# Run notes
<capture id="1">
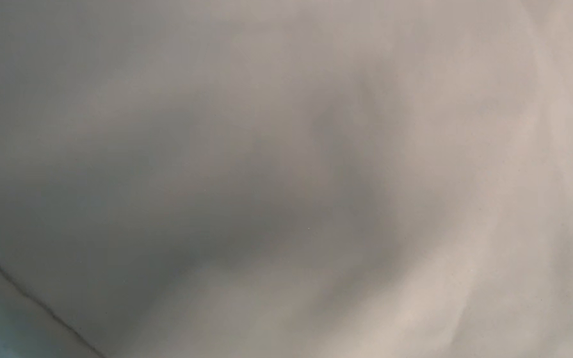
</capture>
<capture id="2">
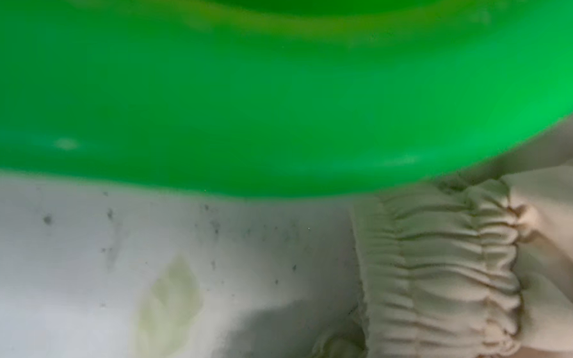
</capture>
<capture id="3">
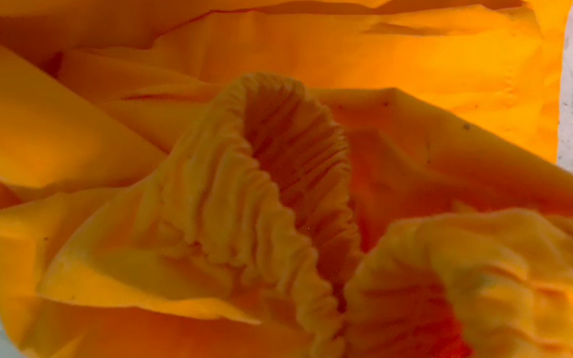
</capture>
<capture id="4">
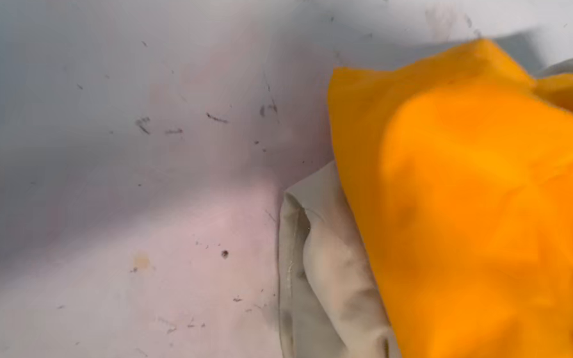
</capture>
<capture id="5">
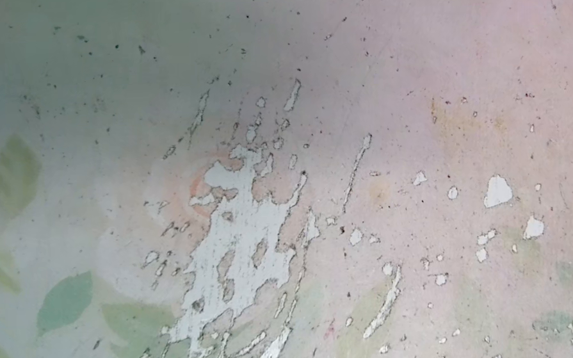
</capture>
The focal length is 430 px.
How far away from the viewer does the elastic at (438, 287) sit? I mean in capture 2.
Somewhere near 0.099 metres.
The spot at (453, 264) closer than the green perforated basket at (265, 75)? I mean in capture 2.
no
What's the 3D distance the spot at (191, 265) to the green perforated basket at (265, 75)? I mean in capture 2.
Somewhere around 0.103 metres.
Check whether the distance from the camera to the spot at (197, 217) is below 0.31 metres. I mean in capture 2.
yes
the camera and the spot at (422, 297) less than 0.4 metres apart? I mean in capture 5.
yes
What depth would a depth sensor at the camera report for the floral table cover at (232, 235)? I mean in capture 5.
Around 0.224 metres.
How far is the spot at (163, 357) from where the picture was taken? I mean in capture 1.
0.157 metres or so.
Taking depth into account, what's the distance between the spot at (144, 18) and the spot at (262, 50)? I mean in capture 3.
Around 0.051 metres, point to point.
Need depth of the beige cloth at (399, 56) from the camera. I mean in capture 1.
Roughly 0.135 metres.
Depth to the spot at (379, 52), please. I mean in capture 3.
I'd say 0.218 metres.
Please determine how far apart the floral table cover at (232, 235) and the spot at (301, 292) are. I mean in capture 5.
Roughly 0.044 metres.
